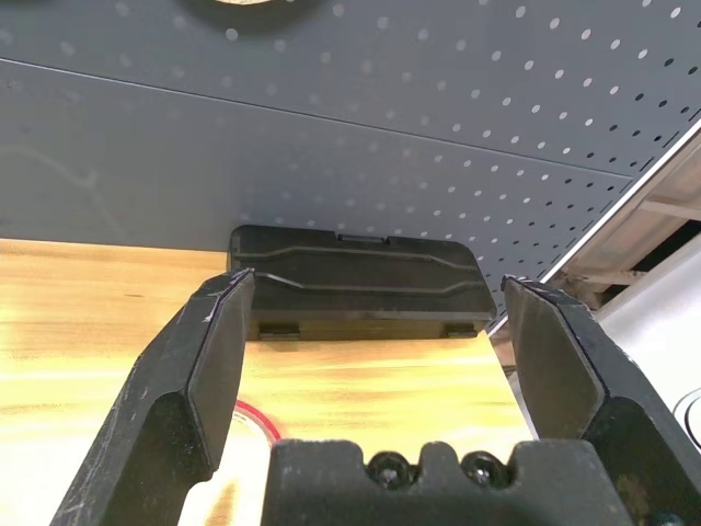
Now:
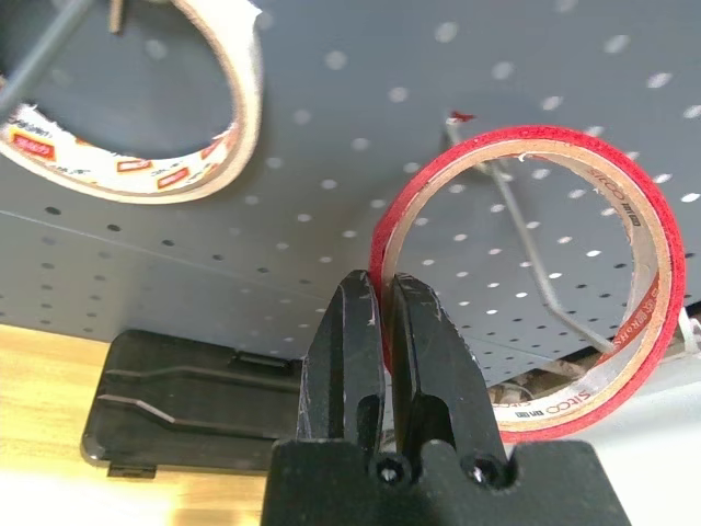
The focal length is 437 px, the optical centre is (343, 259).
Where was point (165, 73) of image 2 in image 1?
out of view
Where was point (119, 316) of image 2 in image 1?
[235, 204]
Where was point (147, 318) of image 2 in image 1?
[258, 201]
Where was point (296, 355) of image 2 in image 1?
[390, 230]
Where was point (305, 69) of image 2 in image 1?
out of view
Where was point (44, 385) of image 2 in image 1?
[185, 285]
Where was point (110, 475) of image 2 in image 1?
[262, 338]
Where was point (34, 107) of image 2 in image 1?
out of view
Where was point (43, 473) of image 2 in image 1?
hidden
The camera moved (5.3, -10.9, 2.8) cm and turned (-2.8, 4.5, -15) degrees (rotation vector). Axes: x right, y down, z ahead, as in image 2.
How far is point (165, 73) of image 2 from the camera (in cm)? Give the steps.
In image 1: out of view, so can't triangulate
Estimated depth ≈ 13.1 cm
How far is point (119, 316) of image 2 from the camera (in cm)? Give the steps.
In image 1: (235, 204)
Lens distortion: small
Corrected for the turn = (235, 204) rotated by (2.8, -4.5, 15) degrees = (219, 149)
Disparity in y = 149 - 316 = -167 px
Pixels from centre = 149 - 259 = -110 px
Depth = (focal length · move down - pixels from centre · move ahead) / disparity = (437 · (-10.9) - (-110) · 2.8) / (-167) = (-4763.3 - (-308)) / (-167) = -4455.3 / (-167) = 26.7 cm
